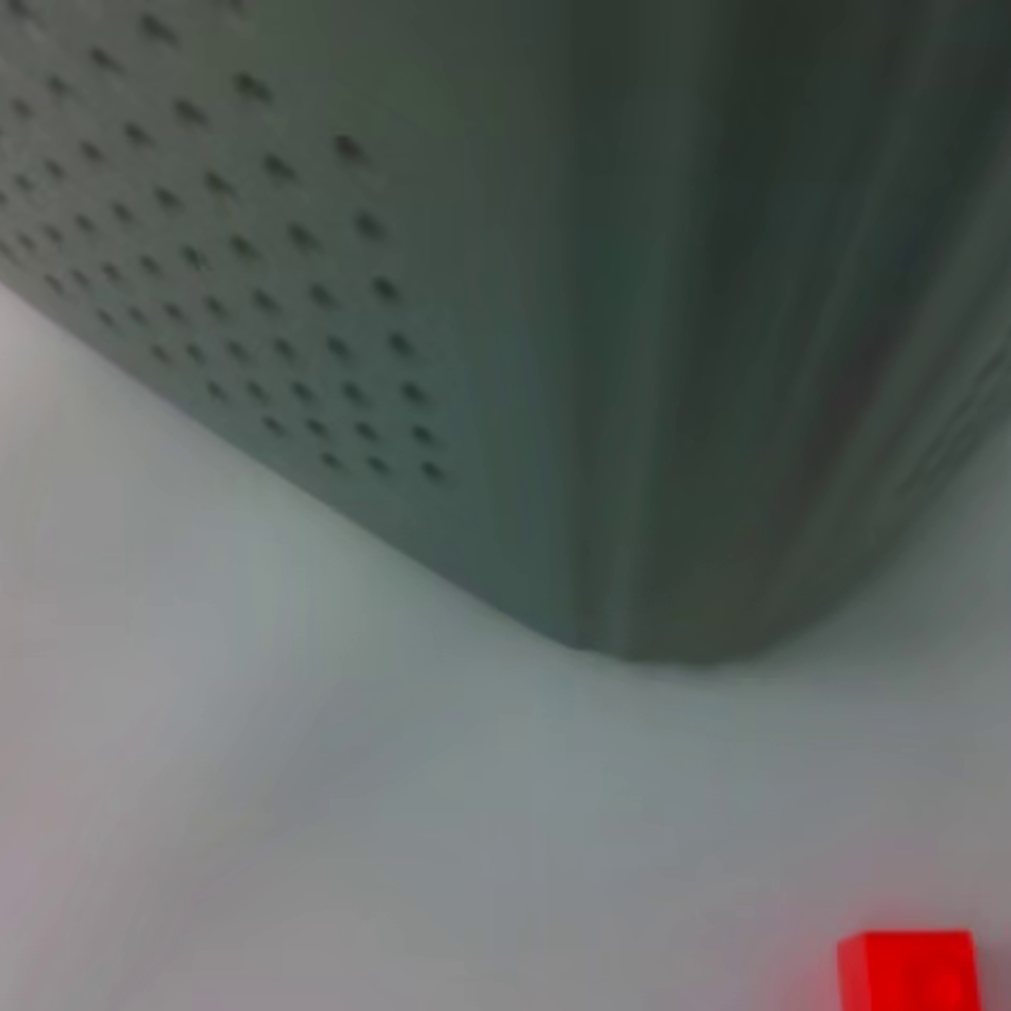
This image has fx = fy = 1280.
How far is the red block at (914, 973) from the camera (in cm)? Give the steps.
Real size: about 2.1 cm
Opposite edges: (838, 973), (976, 973)
Size in pixels = 976 - 838 = 138 px
Depth = focal length * real size / size in pixels = 1280 * 2.1 / 138 = 19.5 cm
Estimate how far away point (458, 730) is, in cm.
21.3
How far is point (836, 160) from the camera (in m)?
0.09
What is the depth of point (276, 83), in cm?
10.5
